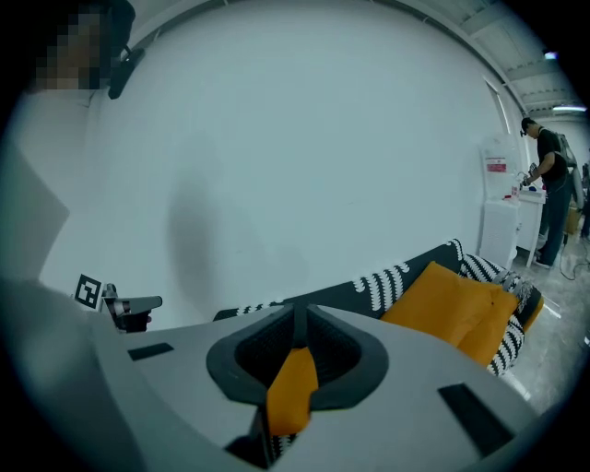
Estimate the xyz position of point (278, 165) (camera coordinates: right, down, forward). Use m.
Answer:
(-0.067, -0.273, 0.503)

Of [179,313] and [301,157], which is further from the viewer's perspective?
[179,313]

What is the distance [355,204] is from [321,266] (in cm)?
30.7

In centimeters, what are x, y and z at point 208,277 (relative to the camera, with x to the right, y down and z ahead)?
(-43.3, 20.5, 61.0)

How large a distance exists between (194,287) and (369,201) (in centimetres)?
94.9

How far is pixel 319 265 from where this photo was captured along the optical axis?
23.77 inches

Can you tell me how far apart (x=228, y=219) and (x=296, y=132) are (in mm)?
451

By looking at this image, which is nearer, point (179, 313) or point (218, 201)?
point (218, 201)

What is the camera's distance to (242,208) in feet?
1.776

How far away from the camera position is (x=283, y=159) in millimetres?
498

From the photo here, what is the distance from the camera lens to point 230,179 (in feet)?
1.679

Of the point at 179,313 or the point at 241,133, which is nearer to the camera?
the point at 241,133

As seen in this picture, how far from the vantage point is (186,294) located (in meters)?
0.633

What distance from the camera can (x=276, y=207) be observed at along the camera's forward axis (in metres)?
0.543

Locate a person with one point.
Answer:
(552, 180)

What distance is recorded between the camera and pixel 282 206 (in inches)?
21.29

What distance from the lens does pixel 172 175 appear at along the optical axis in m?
0.493

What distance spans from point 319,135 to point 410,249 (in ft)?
2.279
